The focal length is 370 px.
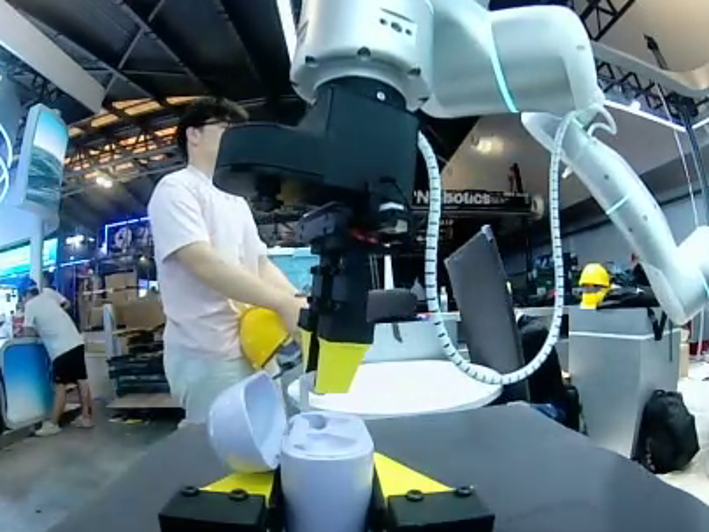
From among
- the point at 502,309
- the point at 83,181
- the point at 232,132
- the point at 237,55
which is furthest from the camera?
the point at 83,181

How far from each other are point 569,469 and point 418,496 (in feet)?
1.335

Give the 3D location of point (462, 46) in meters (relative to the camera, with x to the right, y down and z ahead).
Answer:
(0.085, -0.172, 0.242)

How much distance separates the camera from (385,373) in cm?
119.4

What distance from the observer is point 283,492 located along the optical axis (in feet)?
0.289

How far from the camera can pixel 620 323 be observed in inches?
63.75

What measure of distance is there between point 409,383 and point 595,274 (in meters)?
1.592

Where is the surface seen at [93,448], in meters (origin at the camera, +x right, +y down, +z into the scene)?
(-1.878, 1.260, 1.930)

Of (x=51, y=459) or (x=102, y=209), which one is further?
(x=102, y=209)

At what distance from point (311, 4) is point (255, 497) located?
0.275 metres

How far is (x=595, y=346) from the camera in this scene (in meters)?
1.757

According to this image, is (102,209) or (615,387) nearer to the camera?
(615,387)

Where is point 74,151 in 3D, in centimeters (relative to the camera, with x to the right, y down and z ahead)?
(-468.1, -217.4, 479.8)

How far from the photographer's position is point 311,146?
18.7 centimetres

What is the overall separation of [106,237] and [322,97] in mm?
6793

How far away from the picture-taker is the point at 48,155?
2.477 meters

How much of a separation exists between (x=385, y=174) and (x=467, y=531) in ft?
0.573

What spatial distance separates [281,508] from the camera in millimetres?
86

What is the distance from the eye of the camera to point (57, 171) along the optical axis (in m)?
2.651

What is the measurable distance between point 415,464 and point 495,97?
0.429 meters

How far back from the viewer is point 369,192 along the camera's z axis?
19.5 cm

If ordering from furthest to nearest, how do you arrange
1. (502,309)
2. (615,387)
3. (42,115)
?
(42,115), (615,387), (502,309)
